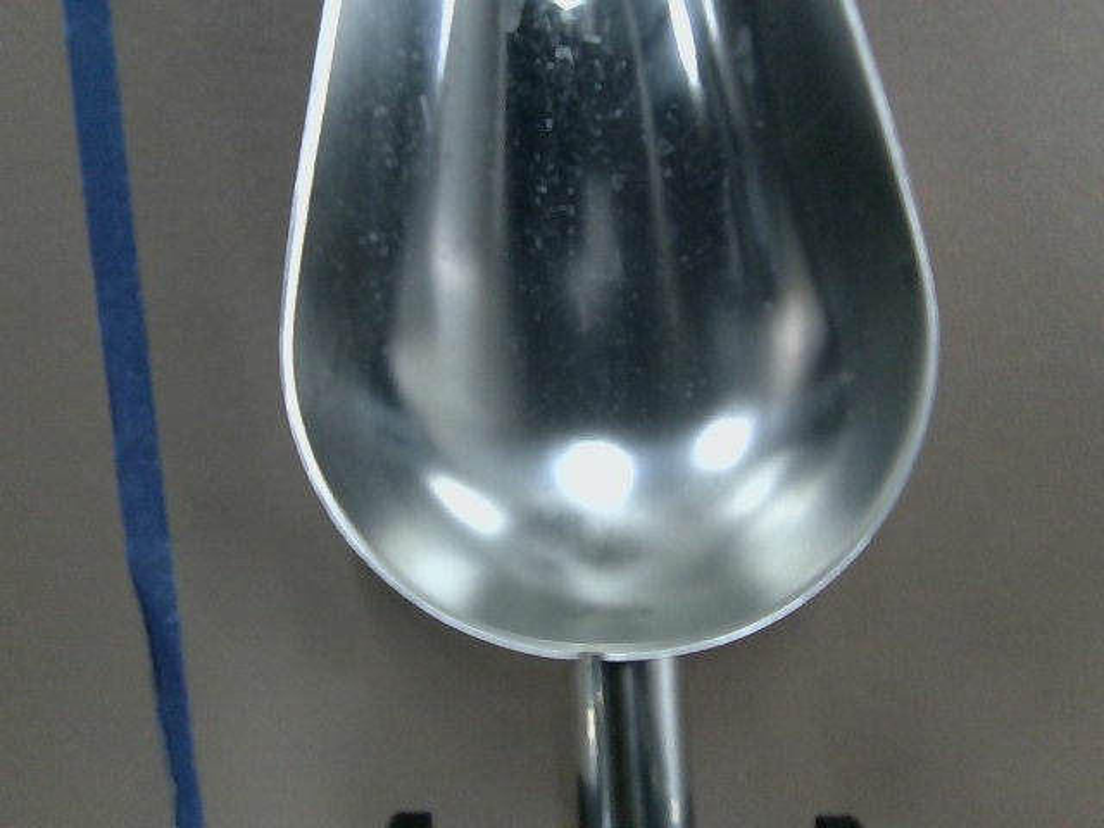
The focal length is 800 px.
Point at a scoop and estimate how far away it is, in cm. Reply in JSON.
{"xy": [608, 340], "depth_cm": 15.8}
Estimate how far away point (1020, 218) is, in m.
0.159
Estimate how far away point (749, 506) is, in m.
0.156
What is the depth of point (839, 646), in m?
0.168
